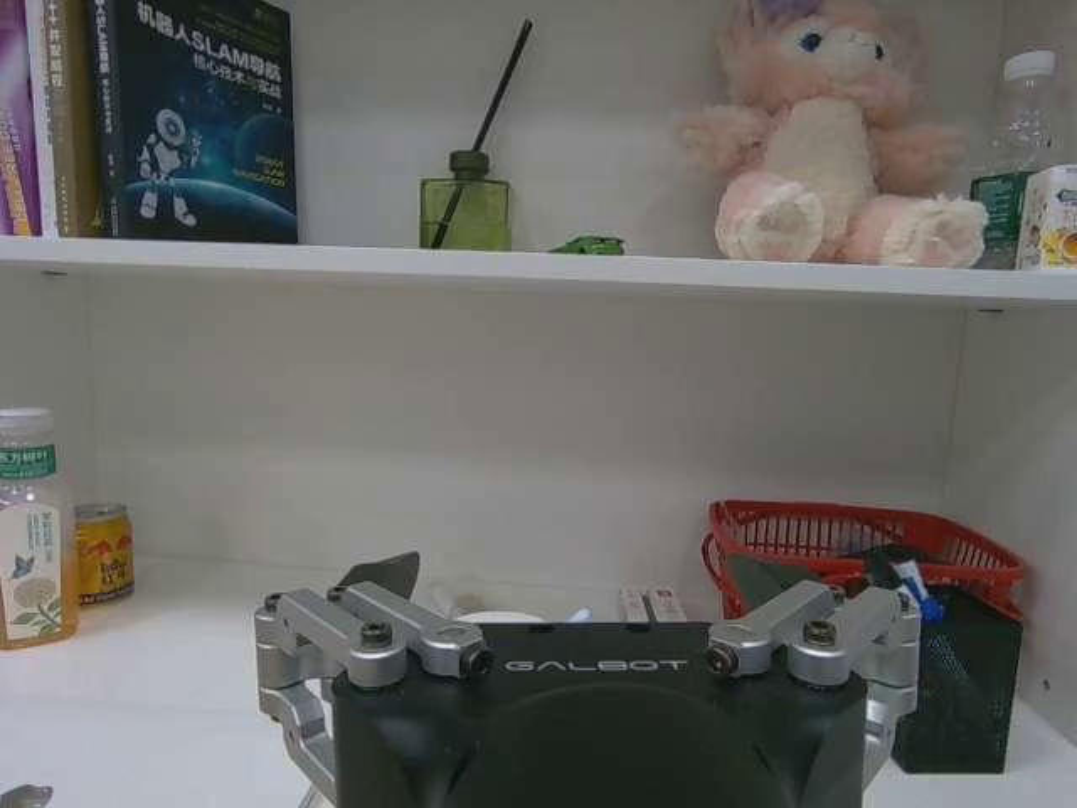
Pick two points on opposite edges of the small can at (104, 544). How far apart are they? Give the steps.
True size ≈ 9.5 cm
Opposite edges: (103, 504), (107, 599)
Apparent size = sqrt((107 - 103)^2 + (599 - 504)^2) = 95 px
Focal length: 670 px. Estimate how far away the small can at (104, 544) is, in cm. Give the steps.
Depth = focal length * true size / apparent size = 670 * 9.5 / 95 = 67.0 cm
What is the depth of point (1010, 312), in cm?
60.4
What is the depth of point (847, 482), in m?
0.71
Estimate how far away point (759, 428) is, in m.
0.71
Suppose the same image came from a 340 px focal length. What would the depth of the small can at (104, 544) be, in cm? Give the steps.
Depth = focal length * true size / apparent size = 340 * 9.5 / 95 = 34.0 cm
